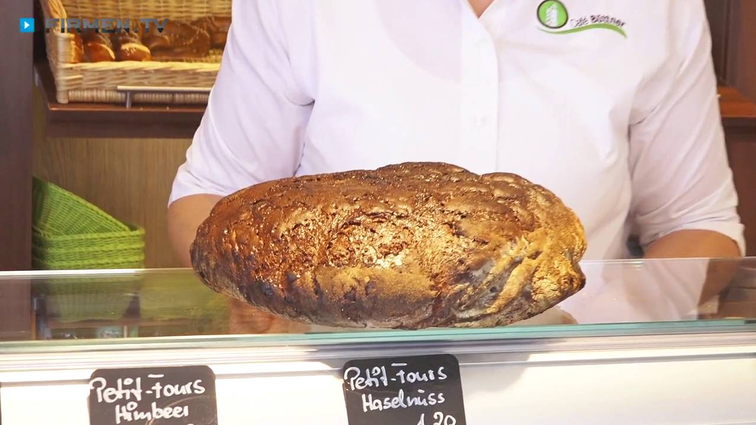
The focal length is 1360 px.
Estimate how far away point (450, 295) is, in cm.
121.0
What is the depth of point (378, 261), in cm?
120.8
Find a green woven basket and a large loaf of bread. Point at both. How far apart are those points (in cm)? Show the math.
Green woven basket: at (90, 239), depth ≈ 232.9 cm
Large loaf of bread: at (393, 247), depth ≈ 121.2 cm
Offset in the image plane ≈ 50.6 cm
Depth offset = 232.9 - 121.2 = 111.7 cm
Straight-line distance = sqrt(offset in the image plane^2 + depth offset^2) = sqrt(50.6^2 + 111.7^2) = 122.6 cm
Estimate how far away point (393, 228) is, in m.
1.216
